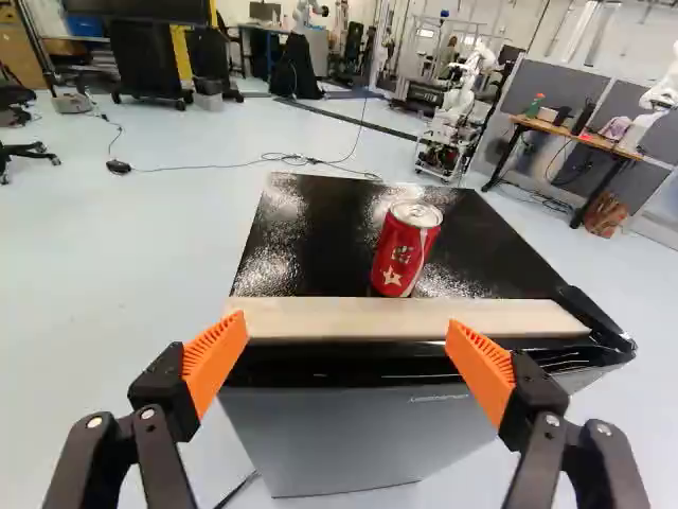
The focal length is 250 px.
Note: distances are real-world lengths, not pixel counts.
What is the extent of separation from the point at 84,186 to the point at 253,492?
2261 millimetres

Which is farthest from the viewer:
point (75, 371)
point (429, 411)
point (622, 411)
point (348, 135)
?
point (348, 135)

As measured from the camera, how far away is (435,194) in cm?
56.5

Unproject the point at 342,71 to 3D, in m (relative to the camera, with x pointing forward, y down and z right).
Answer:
(7.101, -5.498, -0.167)

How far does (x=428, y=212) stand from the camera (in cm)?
26.0

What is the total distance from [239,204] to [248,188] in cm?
26.7

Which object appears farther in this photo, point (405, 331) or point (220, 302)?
point (220, 302)

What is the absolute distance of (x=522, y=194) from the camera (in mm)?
2935

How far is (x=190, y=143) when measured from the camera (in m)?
2.568

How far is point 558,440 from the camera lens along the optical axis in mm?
94

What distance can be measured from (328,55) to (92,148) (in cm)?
699.3

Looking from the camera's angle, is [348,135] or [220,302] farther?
[348,135]

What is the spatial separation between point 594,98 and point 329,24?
273.10 inches

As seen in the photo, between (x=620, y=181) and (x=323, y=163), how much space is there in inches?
118.74

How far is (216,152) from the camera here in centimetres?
250.2

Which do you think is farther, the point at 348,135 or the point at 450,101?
the point at 348,135

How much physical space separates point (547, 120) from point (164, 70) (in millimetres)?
4342

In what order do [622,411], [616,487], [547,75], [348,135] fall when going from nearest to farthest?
[616,487] < [622,411] < [547,75] < [348,135]

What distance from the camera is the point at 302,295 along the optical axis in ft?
1.017

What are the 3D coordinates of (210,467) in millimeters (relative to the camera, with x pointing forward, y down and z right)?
(734, 588, -405)

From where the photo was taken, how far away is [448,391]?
0.288 metres

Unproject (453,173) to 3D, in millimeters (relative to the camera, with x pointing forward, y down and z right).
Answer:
(2729, -1001, 1136)

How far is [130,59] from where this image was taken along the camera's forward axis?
114.61 inches
